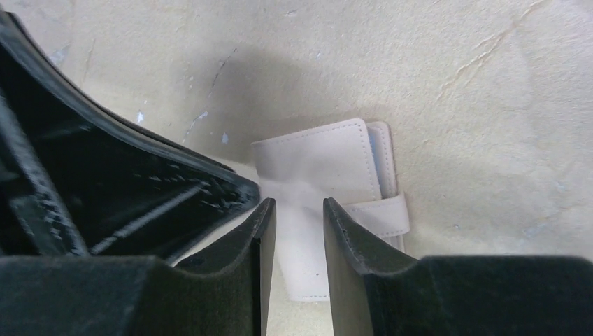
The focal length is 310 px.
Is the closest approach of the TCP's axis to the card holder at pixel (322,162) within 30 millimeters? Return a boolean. True
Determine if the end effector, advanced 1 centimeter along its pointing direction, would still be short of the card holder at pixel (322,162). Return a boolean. True
